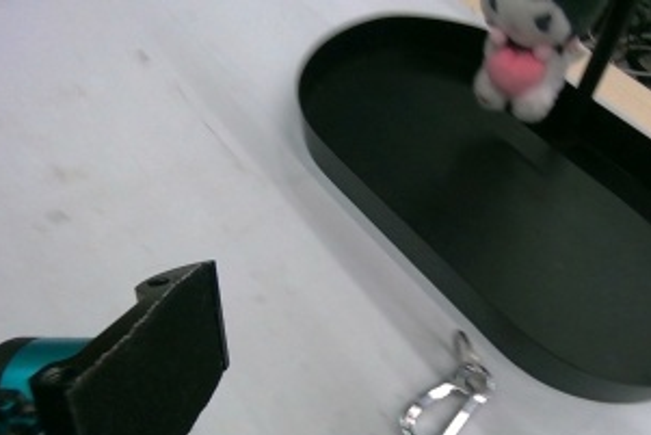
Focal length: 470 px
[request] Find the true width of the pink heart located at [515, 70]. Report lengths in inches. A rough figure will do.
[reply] 1in
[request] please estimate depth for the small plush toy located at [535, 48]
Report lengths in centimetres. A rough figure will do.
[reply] 23cm
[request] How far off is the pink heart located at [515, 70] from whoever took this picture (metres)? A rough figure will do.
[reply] 0.24m
